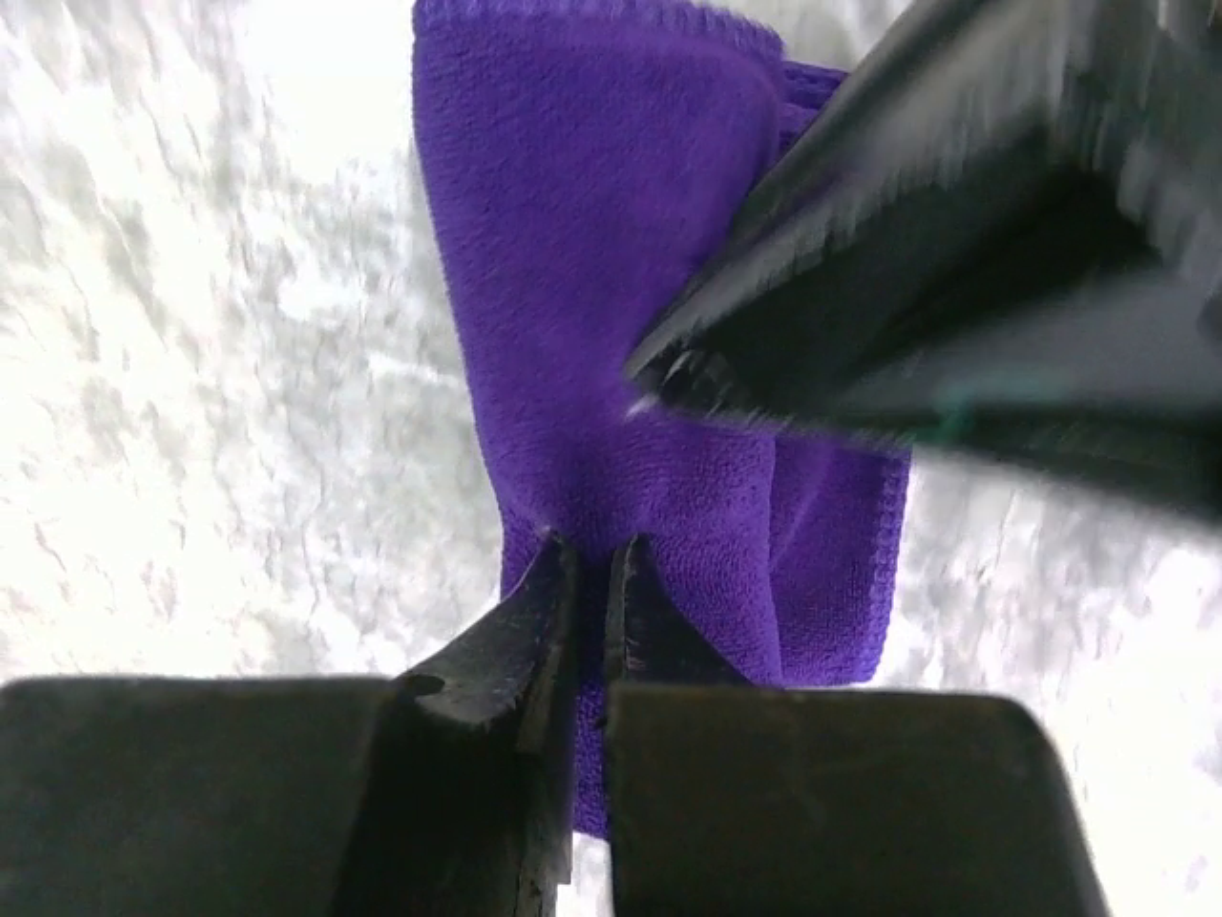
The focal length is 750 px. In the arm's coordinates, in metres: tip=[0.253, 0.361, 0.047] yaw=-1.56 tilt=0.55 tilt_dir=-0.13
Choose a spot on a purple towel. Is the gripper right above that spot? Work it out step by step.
Purple towel: pixel (596, 134)
Where the gripper would land: (593, 483)
Offset right in the picture ~ 0.000 m
Offset up in the picture ~ 0.075 m
Picture right, in the arm's axes = (cos(yaw), sin(yaw)) = (cos(-1.56), sin(-1.56)) = (0.011, -1.000)
Picture up, in the arm's axes = (-sin(yaw), cos(yaw)) = (1.000, 0.011)
Move = offset right * picture right + offset up * picture up = 0.000 * (0.011, -1.000) + 0.075 * (1.000, 0.011) = (0.075, 0.001) m
Goal = tip + move = (0.253, 0.361) + (0.075, 0.001) = (0.328, 0.362) m
Length of the move = sqrt(0.075**2 + 0.001**2) = 0.075 m
Lined up (within 0.02 m)? 0.075 >= 0.02, so no
